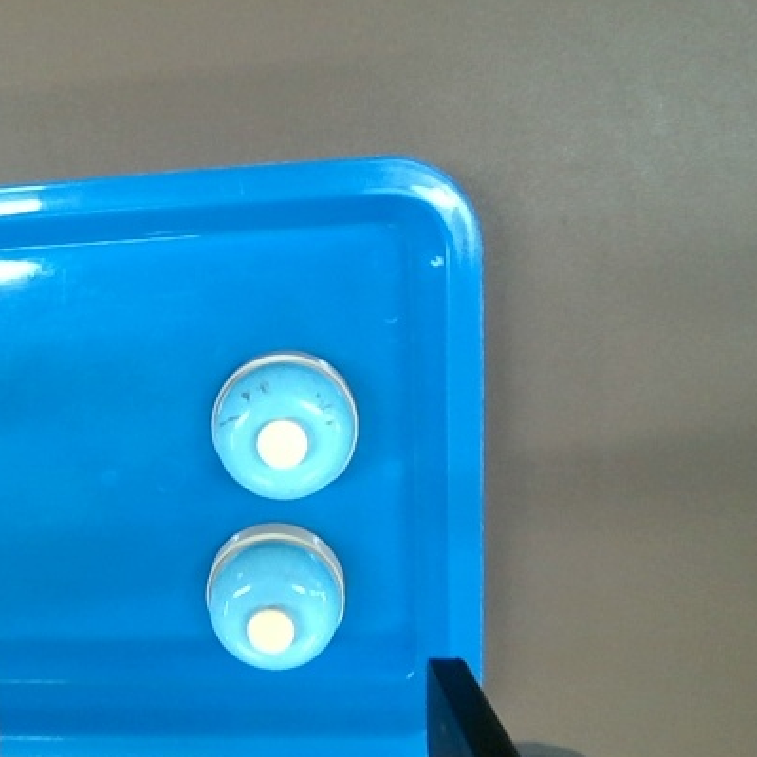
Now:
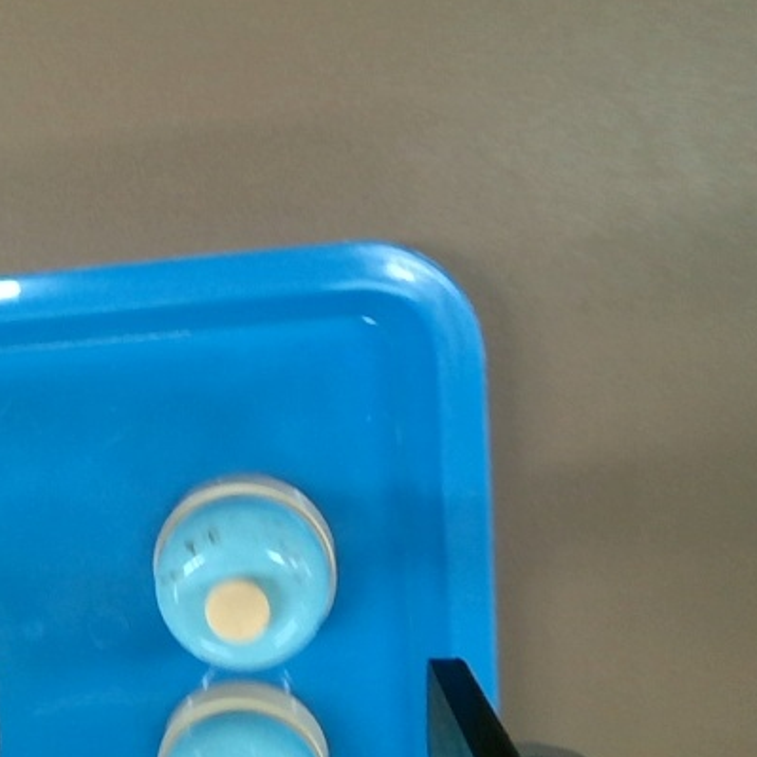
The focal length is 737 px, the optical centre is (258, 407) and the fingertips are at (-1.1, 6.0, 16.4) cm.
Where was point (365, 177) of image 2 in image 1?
[393, 110]
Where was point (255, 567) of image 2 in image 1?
[295, 413]
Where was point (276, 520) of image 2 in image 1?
[314, 380]
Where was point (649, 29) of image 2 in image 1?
out of view
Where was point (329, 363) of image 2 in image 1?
[358, 260]
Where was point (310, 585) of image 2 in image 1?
[338, 431]
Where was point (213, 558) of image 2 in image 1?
[263, 405]
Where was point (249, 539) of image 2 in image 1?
[292, 392]
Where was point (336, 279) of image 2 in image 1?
[369, 185]
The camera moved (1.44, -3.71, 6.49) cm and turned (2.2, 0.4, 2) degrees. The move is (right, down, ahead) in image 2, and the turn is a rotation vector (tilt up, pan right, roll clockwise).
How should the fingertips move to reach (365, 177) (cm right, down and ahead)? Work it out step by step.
Match in image 1: (393, 110)
Lens distortion: small
Corrected for the turn = (393, 110) rotated by (-2.2, -0.4, -2) degrees = (376, 138)
Disparity in y = 138 - 177 = -39 px
Pixels from centre = 138 - 407 = -269 px
Depth = (focal length * move down - pixels from centre * move ahead) / disparity = (737 * (-3.71) - (-269) * 6.49) / (-39) = (-2734.27 - (-1745.81)) / (-39) = -988.46 / (-39) = 25.3 cm
Right of the camera = (x - centre x) * depth / focal length = (365 - 258) * 25.3 / 737 = 3.7 cm
Down from the camera = (y - centre y) * depth / focal length = (177 - 407) * 25.3 / 737 = -7.9 cm
From the fingertips = (right, down, depth) - fingertips = (3.7, -7.9, 25.3) - (-1.1, 6.0, 16.4) = (4.8, -13.9, 8.9) cm
If I closed now, would that point be between the fingertips? no
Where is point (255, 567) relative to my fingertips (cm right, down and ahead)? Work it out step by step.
Match in image 1: (295, 413)
Lens distortion: small
Corrected for the turn = (295, 413) rotated by (-2.2, -0.4, -2) degrees = (291, 440)
Disparity in y = 440 - 567 = -127 px
Pixels from centre = 440 - 407 = 33 px
Depth = (focal length * move down - pixels from centre * move ahead) / disparity = (737 * (-3.71) - 33 * 6.49) / (-127) = (-2734.27 - 214.17) / (-127) = -2948.44 / (-127) = 23.2 cm
Right of the camera = (x - centre x) * depth / focal length = (255 - 258) * 23.2 / 737 = -0.1 cm
Down from the camera = (y - centre y) * depth / focal length = (567 - 407) * 23.2 / 737 = 5.0 cm
From the fingertips = (right, down, depth) - fingertips = (-0.1, 5.0, 23.2) - (-1.1, 6.0, 16.4) = (1.0, -1.0, 6.8) cm
If I closed now, would that point be between the fingertips? no
